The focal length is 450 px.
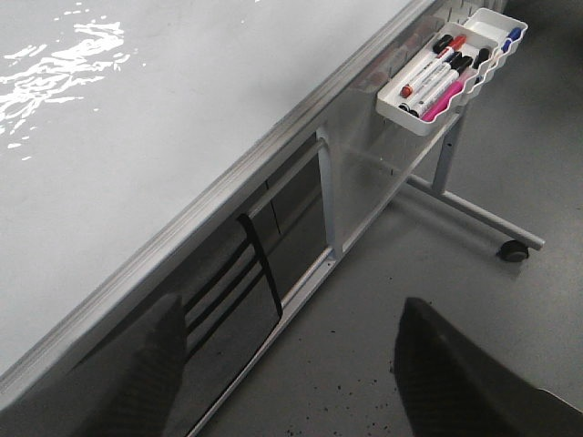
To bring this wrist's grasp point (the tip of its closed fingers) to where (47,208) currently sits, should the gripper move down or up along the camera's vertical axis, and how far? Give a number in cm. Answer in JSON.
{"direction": "up", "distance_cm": 2.7}

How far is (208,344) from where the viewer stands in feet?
1.755

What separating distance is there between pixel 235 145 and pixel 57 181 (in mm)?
134

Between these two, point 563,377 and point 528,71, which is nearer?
point 563,377

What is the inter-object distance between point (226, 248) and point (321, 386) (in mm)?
704

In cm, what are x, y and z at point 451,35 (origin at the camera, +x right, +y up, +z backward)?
(23.6, 24.5, -67.1)

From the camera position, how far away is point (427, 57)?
64.6 cm

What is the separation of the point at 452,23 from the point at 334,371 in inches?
30.96

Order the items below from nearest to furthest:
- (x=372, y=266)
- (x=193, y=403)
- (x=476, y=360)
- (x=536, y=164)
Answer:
(x=476, y=360), (x=193, y=403), (x=372, y=266), (x=536, y=164)

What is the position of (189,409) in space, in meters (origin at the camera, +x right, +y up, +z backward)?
(-0.133, -0.270, -0.586)

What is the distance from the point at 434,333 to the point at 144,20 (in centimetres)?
30.5

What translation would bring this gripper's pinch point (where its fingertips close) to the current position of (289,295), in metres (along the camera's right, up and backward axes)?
(-0.004, -0.119, -0.601)

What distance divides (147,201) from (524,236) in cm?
107.4

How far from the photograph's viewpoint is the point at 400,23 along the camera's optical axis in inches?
18.16

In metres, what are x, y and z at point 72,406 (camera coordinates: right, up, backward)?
(-0.032, -0.030, -0.066)

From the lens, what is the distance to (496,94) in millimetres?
1540

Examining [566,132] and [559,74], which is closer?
[566,132]

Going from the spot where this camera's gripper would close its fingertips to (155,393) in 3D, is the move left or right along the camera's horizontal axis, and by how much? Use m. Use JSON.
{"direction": "left", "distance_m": 0.027}

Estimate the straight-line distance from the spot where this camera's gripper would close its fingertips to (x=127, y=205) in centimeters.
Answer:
24.0

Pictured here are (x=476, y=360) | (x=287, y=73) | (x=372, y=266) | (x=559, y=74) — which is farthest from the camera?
(x=559, y=74)

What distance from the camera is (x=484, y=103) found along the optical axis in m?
1.521

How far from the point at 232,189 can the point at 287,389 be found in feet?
2.684

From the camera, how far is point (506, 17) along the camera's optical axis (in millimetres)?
662

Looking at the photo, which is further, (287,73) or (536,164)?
(536,164)

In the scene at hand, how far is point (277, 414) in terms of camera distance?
1021 millimetres

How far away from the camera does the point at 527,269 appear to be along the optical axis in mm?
1174

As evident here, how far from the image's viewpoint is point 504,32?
26.29 inches
